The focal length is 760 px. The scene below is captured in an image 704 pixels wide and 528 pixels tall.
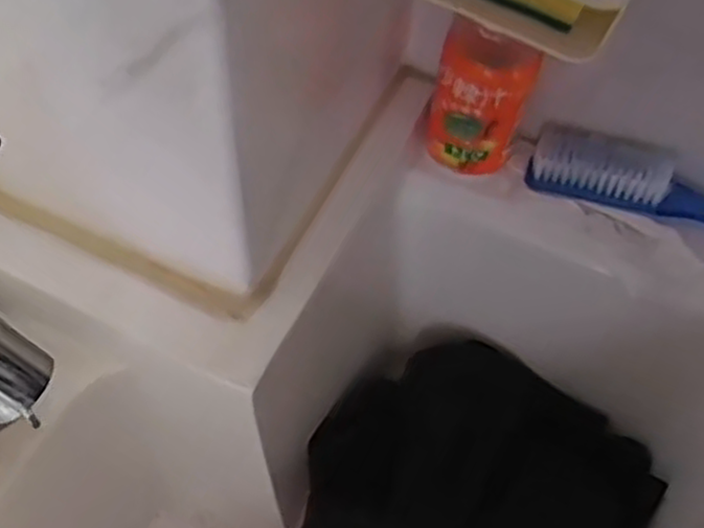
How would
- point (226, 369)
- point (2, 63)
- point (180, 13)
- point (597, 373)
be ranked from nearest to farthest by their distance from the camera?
1. point (180, 13)
2. point (2, 63)
3. point (226, 369)
4. point (597, 373)

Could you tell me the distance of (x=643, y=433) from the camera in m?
0.612

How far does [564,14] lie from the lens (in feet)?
1.290

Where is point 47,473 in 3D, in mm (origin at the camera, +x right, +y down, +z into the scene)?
(-189, 129, 470)

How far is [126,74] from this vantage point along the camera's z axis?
1.100ft

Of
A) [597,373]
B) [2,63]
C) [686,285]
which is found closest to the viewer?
[2,63]

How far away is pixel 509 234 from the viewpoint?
54.9cm

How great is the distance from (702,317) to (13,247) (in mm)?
450

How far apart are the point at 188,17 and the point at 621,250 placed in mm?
344

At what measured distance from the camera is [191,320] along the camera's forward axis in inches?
17.87

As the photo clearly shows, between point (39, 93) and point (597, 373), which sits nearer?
point (39, 93)

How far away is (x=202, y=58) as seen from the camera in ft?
0.999

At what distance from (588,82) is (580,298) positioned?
153mm

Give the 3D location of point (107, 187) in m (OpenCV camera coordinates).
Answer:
(-0.142, -0.044, 0.431)

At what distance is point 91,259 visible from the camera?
47.0 centimetres

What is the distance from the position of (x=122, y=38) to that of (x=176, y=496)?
0.388 metres

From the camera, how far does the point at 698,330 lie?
1.716ft

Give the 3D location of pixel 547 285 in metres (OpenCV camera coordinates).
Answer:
(0.141, 0.015, 0.563)

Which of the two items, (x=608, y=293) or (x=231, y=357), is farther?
(x=608, y=293)

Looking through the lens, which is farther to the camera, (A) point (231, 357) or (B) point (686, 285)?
(B) point (686, 285)

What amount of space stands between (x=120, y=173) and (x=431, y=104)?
0.232m

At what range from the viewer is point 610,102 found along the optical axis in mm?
526

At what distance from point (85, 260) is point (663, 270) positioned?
0.378 meters
